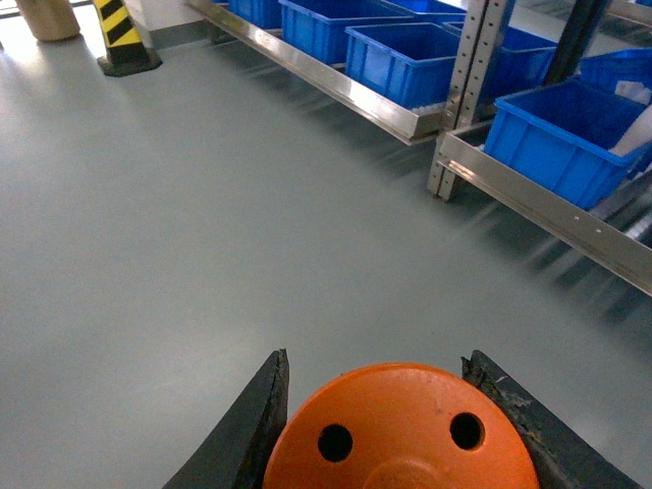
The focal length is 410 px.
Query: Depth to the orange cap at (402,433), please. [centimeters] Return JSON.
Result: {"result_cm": 6.8}
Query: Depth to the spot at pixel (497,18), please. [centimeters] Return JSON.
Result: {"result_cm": 108.8}
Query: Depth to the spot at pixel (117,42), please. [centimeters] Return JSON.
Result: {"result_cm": 222.7}
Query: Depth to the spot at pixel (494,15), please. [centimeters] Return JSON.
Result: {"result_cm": 108.8}
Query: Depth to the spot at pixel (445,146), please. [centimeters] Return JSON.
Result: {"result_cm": 125.6}
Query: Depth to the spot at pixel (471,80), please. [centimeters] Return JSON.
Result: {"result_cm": 123.4}
